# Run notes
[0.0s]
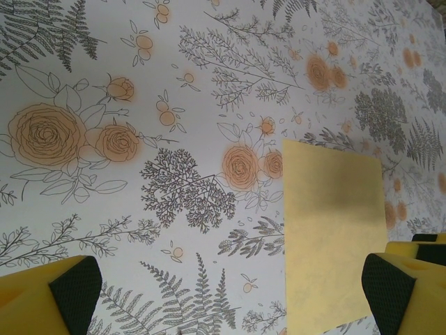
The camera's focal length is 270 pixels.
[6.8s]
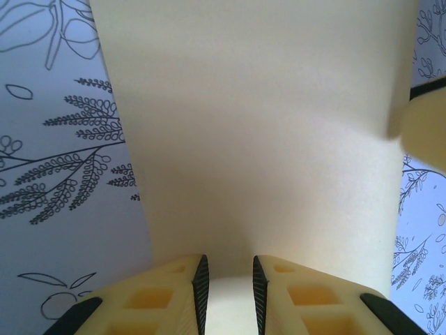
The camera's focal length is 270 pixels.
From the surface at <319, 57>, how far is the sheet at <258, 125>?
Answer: 1.5 in
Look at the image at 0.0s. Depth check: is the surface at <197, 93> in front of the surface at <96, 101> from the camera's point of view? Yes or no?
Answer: No
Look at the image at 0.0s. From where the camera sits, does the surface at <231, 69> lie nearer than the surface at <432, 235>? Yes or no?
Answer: Yes
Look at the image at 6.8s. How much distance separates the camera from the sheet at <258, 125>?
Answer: 3.8 in
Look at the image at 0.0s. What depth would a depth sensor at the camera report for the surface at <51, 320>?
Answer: 2.8 in
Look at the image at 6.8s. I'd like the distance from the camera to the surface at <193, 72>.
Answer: 3.3 in
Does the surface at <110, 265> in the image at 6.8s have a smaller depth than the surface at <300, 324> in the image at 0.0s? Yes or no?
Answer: Yes
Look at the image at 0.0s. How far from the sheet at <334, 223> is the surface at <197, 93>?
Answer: 8.3 in
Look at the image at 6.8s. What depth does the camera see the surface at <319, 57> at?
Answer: 4.2 in
